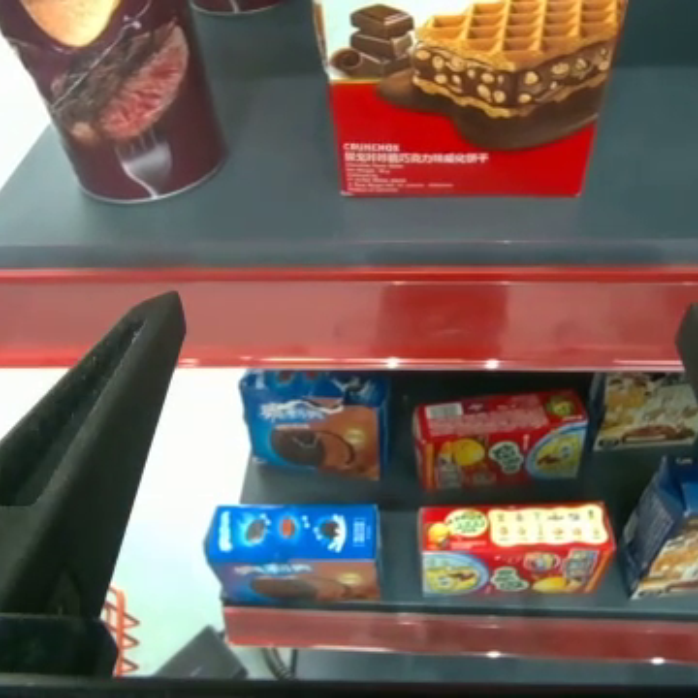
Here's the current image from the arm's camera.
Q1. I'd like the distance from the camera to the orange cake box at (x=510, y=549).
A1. 495 millimetres

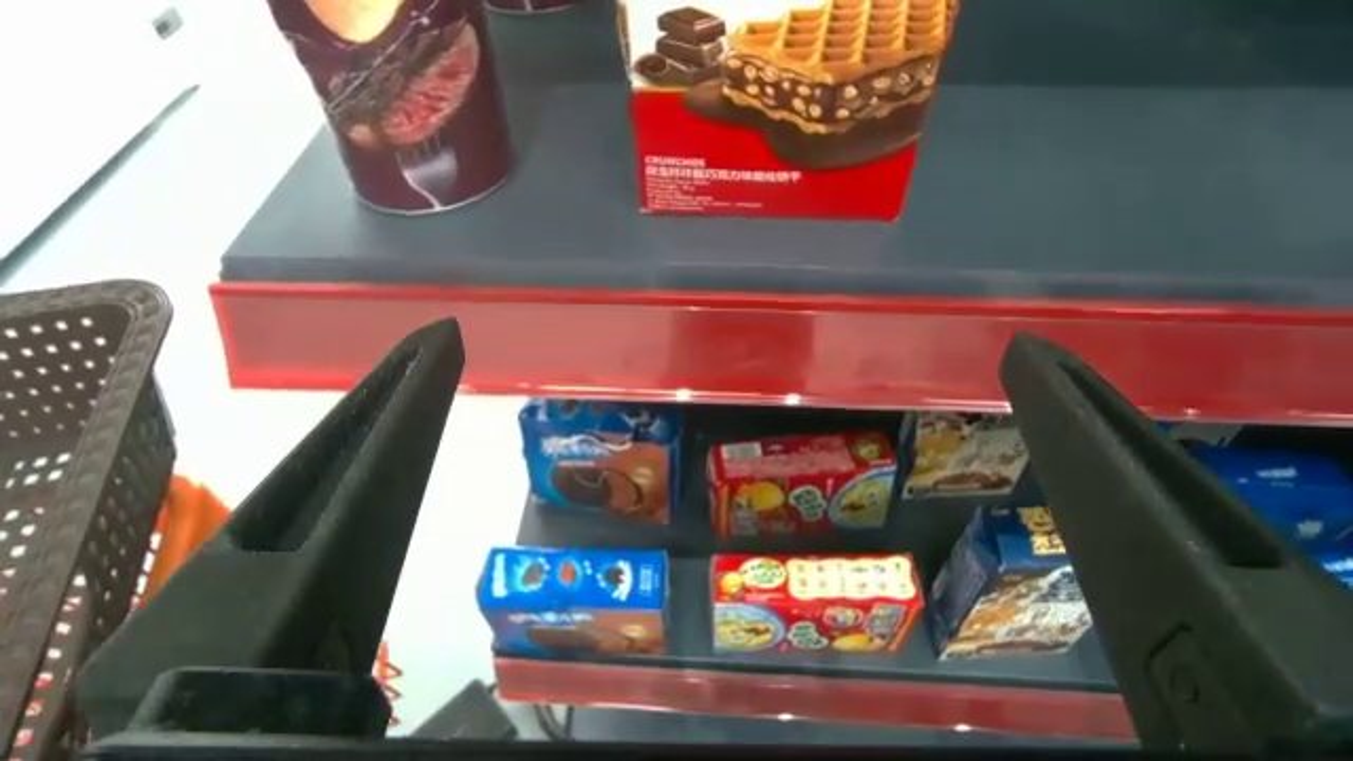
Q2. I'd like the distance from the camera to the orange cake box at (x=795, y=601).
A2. 499 millimetres

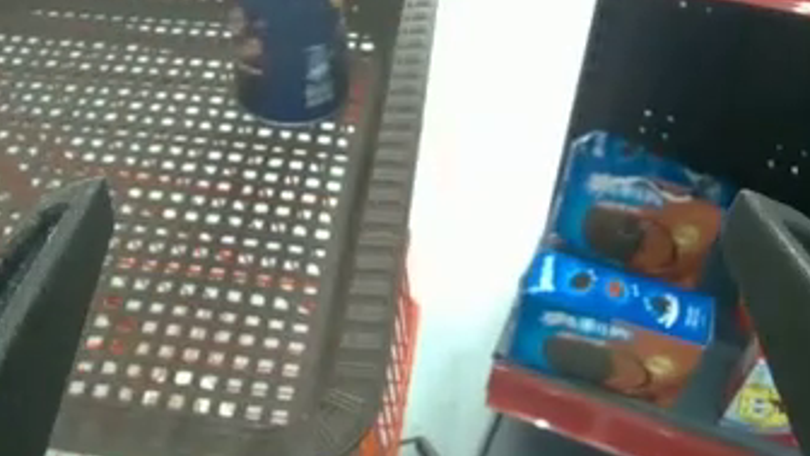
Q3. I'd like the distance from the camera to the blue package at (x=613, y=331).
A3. 583 millimetres

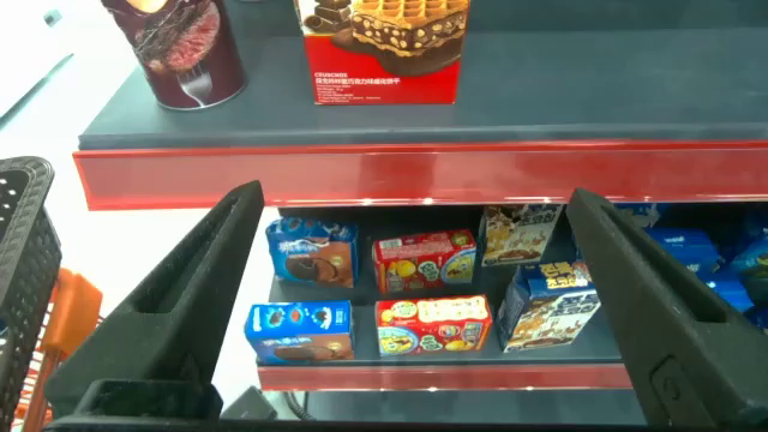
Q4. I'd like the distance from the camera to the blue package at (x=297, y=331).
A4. 499 millimetres

